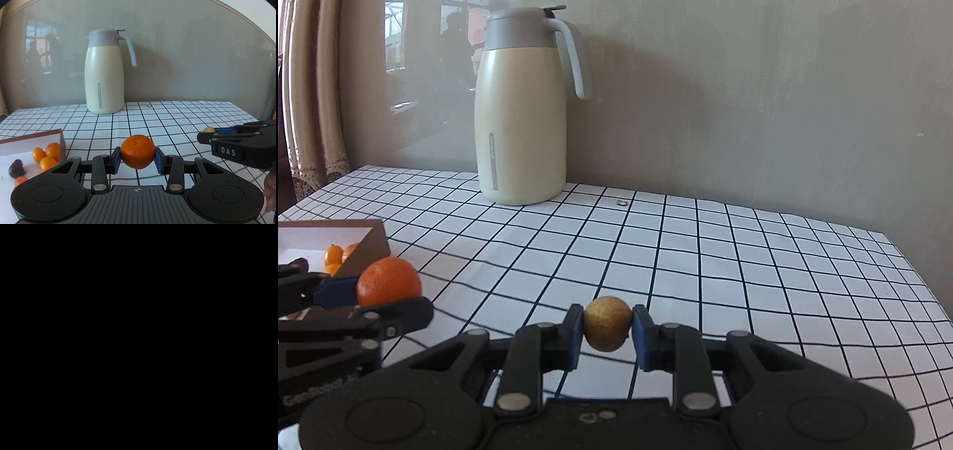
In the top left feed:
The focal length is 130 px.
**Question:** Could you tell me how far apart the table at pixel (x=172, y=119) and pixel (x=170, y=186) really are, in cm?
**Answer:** 35.4 centimeters.

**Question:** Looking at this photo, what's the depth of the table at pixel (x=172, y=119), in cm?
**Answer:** 40.2 centimeters.

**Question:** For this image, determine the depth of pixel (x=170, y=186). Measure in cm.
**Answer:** 6.3 centimeters.

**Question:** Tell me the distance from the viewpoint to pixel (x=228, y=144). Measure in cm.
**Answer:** 10.3 centimeters.

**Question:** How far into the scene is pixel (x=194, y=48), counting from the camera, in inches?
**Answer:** 18.6 inches.

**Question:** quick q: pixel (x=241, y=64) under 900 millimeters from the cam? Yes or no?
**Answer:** Yes.

